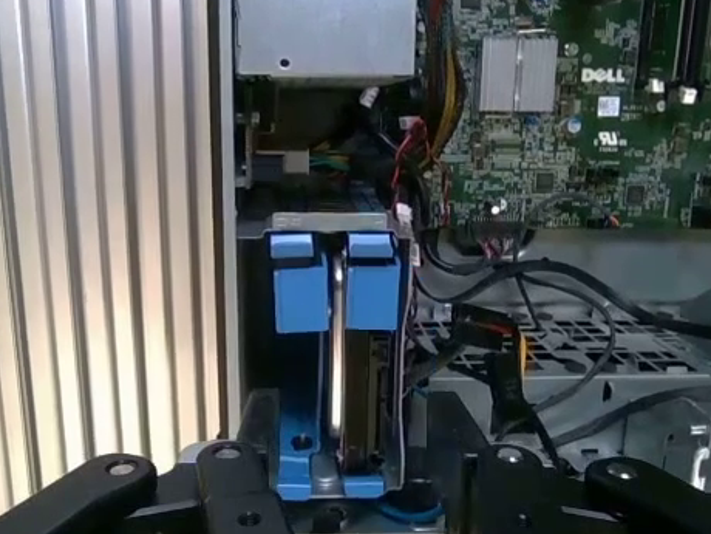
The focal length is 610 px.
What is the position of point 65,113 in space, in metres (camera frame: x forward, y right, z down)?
(0.361, -0.180, -0.095)

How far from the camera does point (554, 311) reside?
41.6 cm

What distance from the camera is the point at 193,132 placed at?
0.372 metres

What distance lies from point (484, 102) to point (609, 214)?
10.2 cm

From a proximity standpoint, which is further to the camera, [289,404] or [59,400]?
[59,400]

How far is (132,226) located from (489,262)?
0.743 ft

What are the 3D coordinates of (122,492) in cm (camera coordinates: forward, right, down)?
(9.8, -3.8, 3.7)

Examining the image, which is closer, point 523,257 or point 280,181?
point 280,181

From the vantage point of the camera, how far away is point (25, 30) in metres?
0.348

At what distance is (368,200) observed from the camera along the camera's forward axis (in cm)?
27.6

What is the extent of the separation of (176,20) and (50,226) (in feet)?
0.502

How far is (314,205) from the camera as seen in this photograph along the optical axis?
253 millimetres

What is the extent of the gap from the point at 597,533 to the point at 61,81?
0.368 metres

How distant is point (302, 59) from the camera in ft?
0.690

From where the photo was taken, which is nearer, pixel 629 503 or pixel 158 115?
pixel 629 503

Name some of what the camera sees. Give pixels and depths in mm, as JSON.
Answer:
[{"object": "disk", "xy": [354, 372], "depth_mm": 258}]

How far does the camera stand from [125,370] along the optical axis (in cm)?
40.6

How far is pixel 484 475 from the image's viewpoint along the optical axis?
0.109 meters
